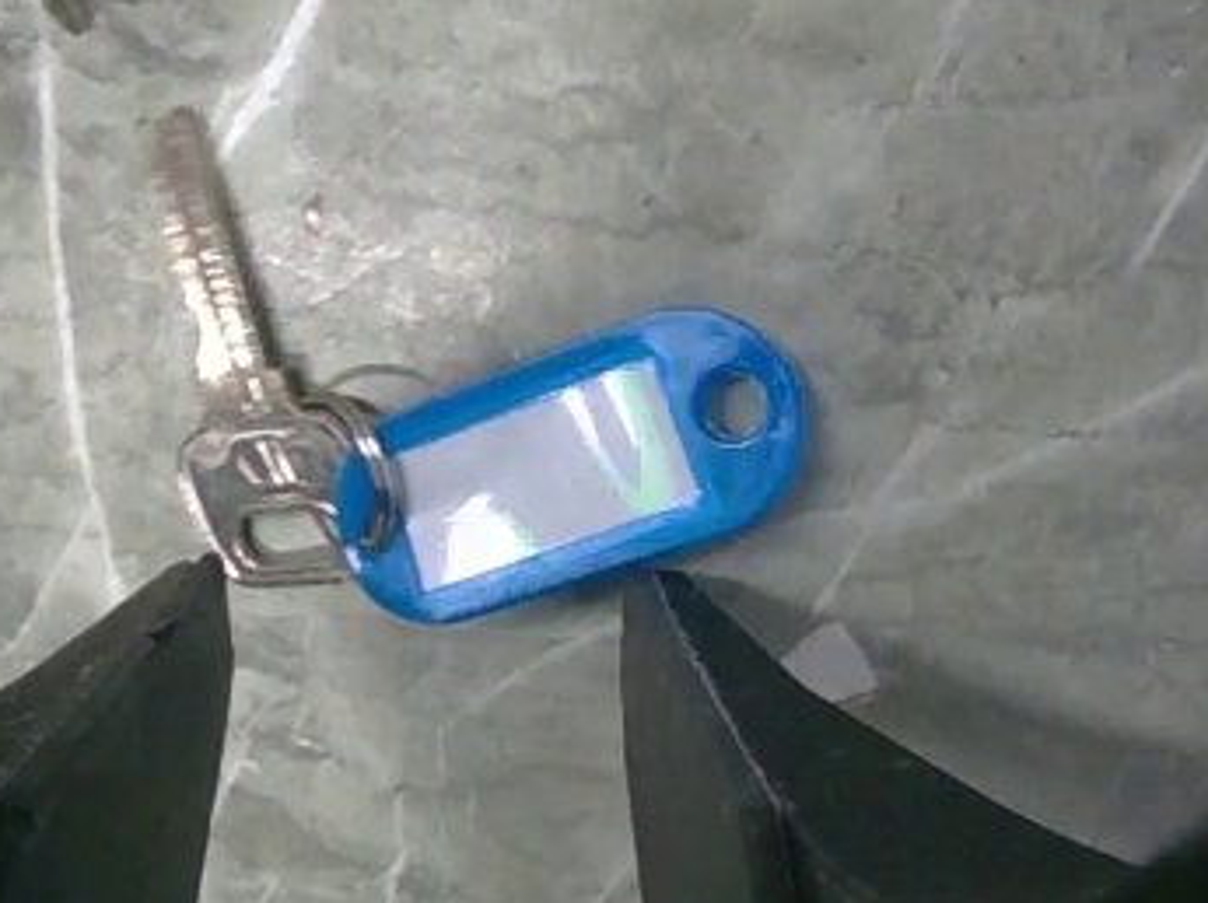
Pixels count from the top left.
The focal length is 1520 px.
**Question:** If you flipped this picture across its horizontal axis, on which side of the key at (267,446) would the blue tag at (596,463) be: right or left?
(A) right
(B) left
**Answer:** (A) right

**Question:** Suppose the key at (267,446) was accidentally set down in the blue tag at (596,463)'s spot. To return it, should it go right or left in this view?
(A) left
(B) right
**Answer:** (A) left

